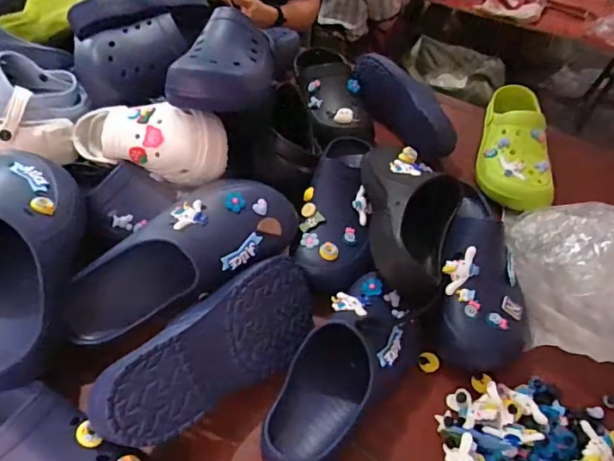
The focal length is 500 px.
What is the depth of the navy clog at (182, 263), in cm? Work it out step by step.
Edges: (65, 324), (284, 196)
True span ≈ 30.0 cm
Span in the image = √((284 − 65)² + (324 − 196)²) = 254 px
Distance = focal length × true span ÷ span in the image = 500 × 30.0 ÷ 254 = 59.1 cm
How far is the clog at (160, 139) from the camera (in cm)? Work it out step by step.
Edges: (76, 122), (227, 160)
True span ≈ 21.5 cm
Span in the image = √((227 − 76)² + (160 − 122)²) = 156 px
Distance = focal length × true span ÷ span in the image = 500 × 21.5 ÷ 156 = 68.9 cm
